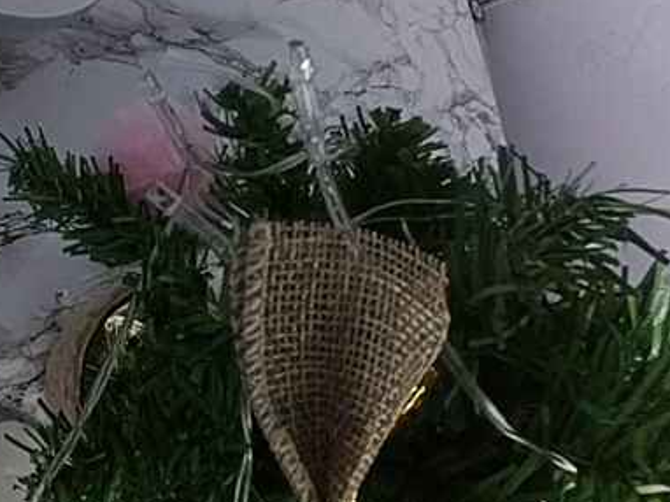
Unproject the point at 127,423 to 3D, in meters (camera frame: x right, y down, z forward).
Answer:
(-0.046, 0.039, 0.124)

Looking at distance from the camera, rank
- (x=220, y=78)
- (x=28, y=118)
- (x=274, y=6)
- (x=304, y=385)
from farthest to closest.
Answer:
1. (x=274, y=6)
2. (x=220, y=78)
3. (x=28, y=118)
4. (x=304, y=385)

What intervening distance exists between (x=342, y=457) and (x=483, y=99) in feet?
2.134

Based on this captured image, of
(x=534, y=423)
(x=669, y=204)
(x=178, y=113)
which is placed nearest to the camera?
(x=534, y=423)

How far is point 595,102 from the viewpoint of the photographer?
698 millimetres

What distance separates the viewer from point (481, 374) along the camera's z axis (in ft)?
0.391

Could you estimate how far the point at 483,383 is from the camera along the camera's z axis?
0.120m

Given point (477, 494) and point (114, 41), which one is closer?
point (477, 494)

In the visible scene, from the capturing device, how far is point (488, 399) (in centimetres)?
11.9

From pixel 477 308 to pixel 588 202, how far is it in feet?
0.120

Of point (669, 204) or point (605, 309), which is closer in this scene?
point (605, 309)

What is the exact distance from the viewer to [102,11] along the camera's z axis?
329 millimetres

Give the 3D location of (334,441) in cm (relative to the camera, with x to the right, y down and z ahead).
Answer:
(0.0, 3.0, 9.0)

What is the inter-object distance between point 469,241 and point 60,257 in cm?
24.6

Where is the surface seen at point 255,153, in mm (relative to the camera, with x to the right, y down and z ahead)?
(-21, -26, 156)

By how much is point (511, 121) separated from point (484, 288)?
2.394ft

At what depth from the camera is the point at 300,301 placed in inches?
3.72

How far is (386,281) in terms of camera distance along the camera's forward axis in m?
0.095

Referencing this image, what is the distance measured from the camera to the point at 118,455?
0.405ft

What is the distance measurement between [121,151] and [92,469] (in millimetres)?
243

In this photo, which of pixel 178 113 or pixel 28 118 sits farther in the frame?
pixel 178 113

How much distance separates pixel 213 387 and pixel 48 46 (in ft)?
0.889

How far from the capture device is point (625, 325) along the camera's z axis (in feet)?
0.402
